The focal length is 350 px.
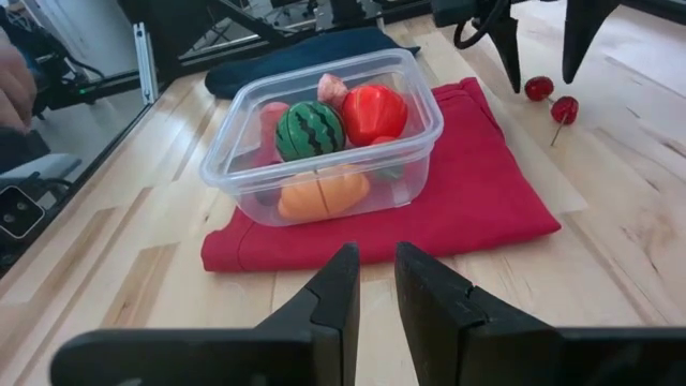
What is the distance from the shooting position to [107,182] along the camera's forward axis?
0.415 metres

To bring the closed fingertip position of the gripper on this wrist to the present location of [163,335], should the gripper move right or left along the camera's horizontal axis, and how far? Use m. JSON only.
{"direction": "left", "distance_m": 0.029}

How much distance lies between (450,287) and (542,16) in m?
0.565

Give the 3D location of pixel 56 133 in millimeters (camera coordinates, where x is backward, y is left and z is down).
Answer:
(-593, 495, -106)

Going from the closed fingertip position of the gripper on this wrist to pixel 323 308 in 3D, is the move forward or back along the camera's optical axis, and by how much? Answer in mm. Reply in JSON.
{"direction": "back", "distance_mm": 44}

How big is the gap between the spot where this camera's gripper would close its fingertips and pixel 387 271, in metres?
0.126

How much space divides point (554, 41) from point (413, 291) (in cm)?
47.2

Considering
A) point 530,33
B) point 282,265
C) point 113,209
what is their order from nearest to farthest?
point 282,265 < point 113,209 < point 530,33

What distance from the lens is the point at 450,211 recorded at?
0.240 metres

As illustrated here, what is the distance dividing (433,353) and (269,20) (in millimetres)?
706

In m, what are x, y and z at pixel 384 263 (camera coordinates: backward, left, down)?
(-0.235, -0.028, 0.046)

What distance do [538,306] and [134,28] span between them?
0.728 metres

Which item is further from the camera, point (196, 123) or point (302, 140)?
point (196, 123)

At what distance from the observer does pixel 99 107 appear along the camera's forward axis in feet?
2.132

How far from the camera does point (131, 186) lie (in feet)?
1.302

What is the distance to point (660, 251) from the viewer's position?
198mm

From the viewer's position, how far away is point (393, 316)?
0.674ft

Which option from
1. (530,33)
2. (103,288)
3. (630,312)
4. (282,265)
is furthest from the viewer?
(530,33)

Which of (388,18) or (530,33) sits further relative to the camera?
(388,18)

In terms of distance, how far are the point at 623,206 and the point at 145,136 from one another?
549 mm

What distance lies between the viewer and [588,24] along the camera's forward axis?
288mm

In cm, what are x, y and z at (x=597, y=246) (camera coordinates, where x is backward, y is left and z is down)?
(-21.0, -15.5, 3.1)

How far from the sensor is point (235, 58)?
66.9 cm

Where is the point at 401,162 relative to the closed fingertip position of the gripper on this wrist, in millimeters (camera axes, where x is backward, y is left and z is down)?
(-111, -26, -39)

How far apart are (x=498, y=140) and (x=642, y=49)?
9.17 inches

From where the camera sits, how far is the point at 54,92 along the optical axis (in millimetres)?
680

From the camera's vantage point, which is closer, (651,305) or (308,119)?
(651,305)
